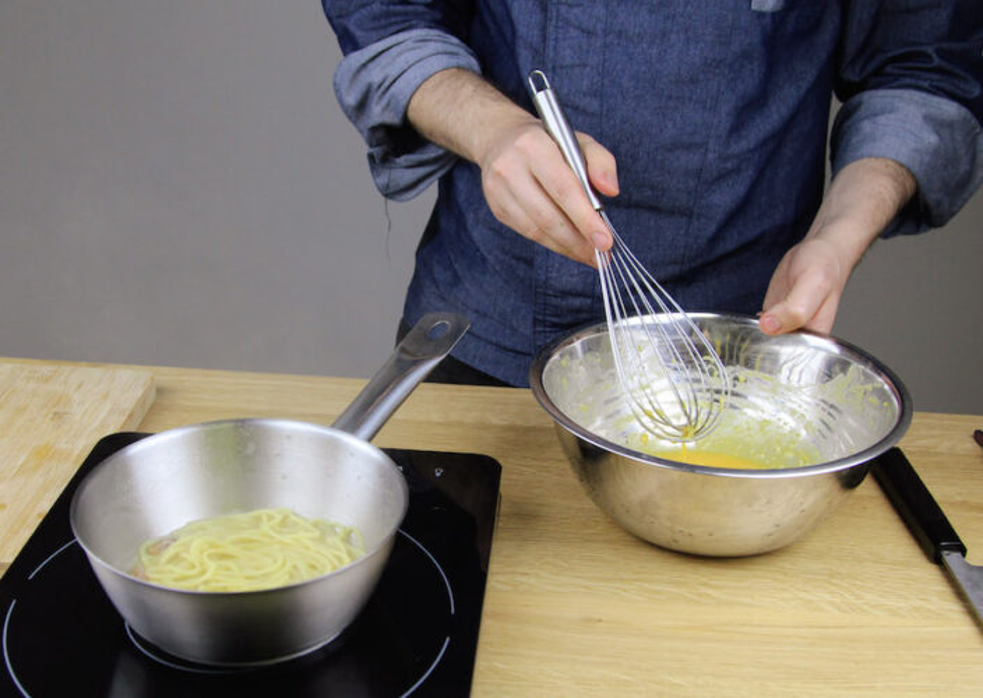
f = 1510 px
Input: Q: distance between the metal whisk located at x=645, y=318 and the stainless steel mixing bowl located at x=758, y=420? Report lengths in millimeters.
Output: 114 mm.
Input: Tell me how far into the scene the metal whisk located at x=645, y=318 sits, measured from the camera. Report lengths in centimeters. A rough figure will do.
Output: 108 cm.
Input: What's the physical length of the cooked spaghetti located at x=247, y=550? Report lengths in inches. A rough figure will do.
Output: 5 in.
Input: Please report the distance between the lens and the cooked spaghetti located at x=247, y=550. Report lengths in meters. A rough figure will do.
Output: 0.91 m.
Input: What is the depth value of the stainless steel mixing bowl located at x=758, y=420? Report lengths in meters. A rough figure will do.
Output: 1.10 m.
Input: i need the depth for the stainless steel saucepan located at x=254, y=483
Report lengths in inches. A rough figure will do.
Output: 37 in.
